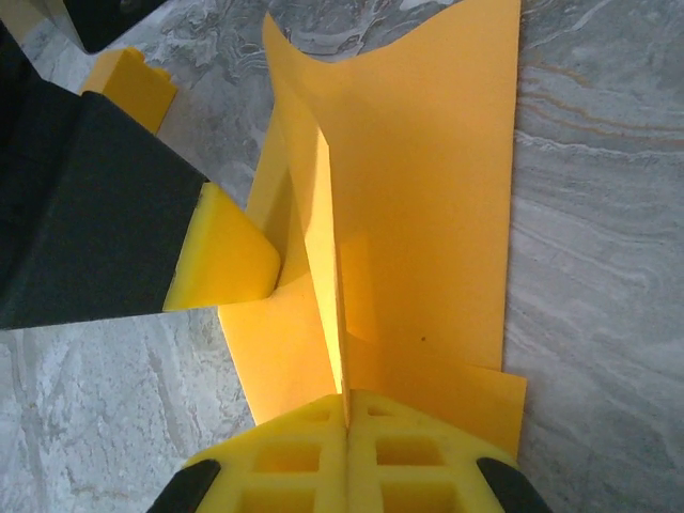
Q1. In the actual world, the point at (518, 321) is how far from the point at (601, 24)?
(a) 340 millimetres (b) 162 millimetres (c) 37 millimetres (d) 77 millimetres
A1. (d) 77 millimetres

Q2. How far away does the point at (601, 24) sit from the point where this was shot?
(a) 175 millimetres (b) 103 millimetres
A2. (b) 103 millimetres

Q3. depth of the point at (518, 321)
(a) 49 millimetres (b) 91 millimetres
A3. (b) 91 millimetres

